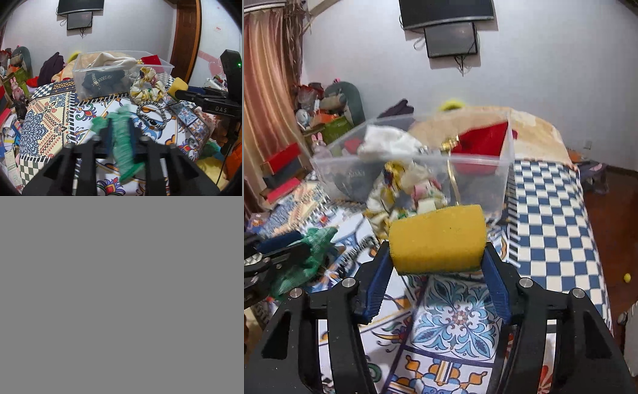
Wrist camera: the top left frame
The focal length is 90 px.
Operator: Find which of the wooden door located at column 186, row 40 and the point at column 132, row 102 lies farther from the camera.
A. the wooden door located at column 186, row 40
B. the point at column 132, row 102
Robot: A. the wooden door located at column 186, row 40
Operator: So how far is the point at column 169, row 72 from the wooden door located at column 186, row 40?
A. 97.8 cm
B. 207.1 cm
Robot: B. 207.1 cm
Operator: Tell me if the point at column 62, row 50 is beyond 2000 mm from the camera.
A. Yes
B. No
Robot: B. No
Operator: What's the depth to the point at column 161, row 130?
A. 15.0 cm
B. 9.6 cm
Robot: A. 15.0 cm
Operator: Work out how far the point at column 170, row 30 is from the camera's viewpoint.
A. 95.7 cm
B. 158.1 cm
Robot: B. 158.1 cm
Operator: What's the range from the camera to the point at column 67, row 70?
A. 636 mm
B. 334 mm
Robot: A. 636 mm
